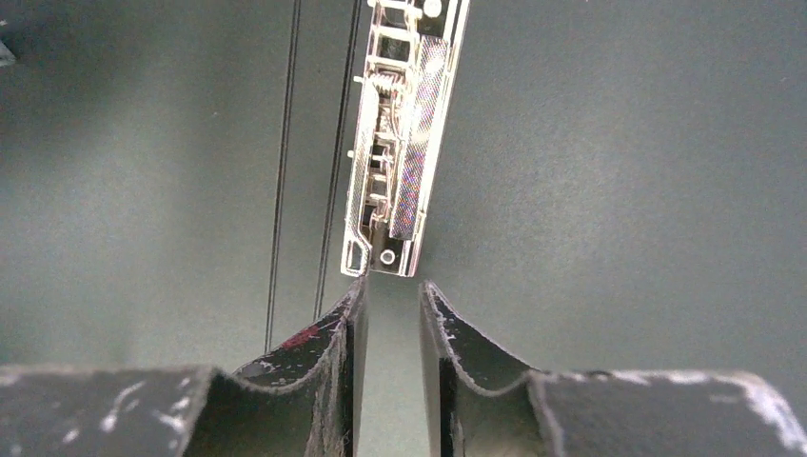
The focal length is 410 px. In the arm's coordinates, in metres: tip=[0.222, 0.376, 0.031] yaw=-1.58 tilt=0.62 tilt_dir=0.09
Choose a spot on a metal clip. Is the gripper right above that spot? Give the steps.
Metal clip: at (419, 26)
Where the gripper would land: (395, 277)
Error right in the picture ~ 0.008 m
Error up in the picture ~ 0.088 m
Picture right, in the arm's axes = (cos(yaw), sin(yaw)) = (cos(-1.58), sin(-1.58)) = (-0.009, -1.000)
Picture up, in the arm's axes = (-sin(yaw), cos(yaw)) = (1.000, -0.009)
Move = error right * picture right + error up * picture up = 0.008 * (-0.009, -1.000) + 0.088 * (1.000, -0.009) = (0.088, -0.009) m
New position = tip + move = (0.222, 0.376) + (0.088, -0.009) = (0.310, 0.367) m
Distance to move = sqrt(0.088**2 + (-0.009)**2) = 0.088 m
Lined up (within 0.02 m)? 0.088 >= 0.02, so no
